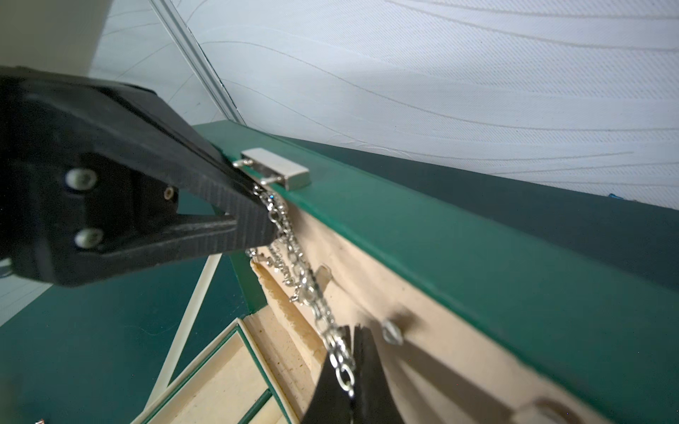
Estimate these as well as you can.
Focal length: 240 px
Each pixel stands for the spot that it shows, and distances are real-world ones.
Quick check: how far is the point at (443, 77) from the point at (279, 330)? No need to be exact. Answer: 0.32 meters
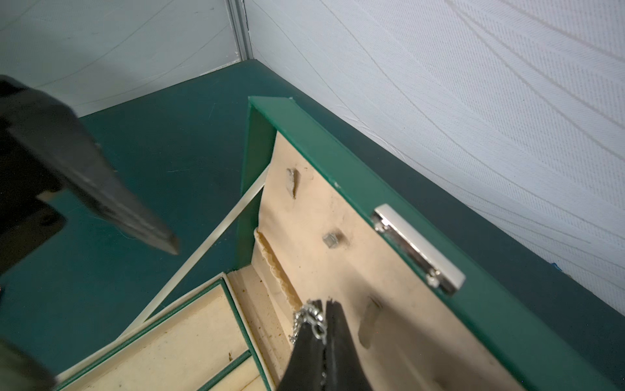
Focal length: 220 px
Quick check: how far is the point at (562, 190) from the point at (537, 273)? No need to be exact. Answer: 0.11 meters
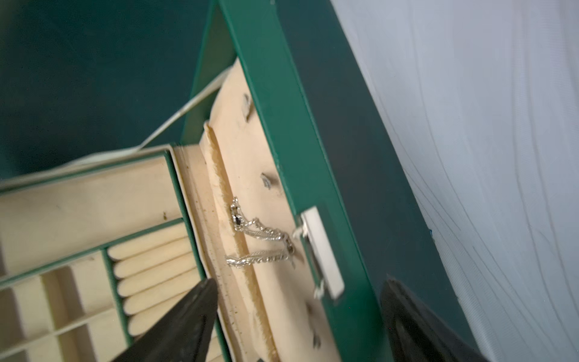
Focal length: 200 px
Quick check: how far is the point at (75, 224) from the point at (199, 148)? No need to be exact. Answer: 0.13 meters
